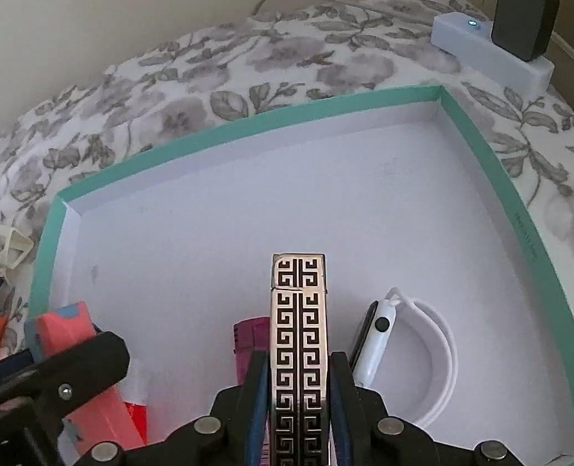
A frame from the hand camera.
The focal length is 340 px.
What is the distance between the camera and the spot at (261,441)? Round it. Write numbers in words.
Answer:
Eight centimetres
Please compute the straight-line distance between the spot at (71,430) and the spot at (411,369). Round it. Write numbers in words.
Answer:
Fifteen centimetres
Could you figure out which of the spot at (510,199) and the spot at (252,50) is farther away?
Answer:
The spot at (252,50)
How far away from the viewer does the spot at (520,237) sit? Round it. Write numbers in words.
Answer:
Fifteen centimetres
